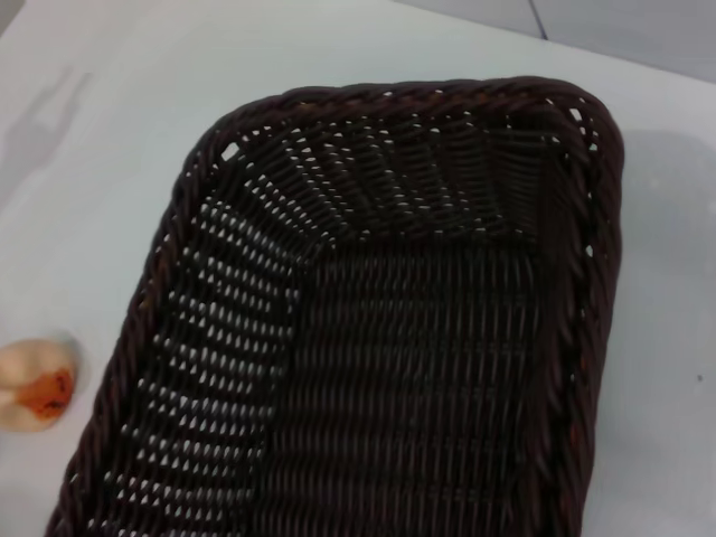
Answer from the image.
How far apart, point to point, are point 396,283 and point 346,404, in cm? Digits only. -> 6.7
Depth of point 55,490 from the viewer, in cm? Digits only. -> 42.0
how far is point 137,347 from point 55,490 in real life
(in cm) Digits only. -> 19.2
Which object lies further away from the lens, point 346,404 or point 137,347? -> point 346,404
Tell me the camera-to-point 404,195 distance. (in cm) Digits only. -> 33.2
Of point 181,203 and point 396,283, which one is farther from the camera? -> point 396,283
